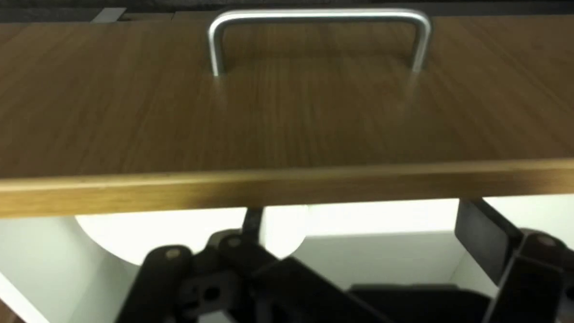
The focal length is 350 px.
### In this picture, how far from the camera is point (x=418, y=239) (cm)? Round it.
about 37 centimetres

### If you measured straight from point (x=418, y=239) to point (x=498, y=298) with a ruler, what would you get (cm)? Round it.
about 31 centimetres

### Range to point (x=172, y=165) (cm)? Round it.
about 13 centimetres

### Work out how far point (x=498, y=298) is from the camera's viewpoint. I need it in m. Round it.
about 0.08 metres

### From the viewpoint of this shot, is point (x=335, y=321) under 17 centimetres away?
yep

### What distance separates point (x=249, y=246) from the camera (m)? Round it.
about 0.11 metres

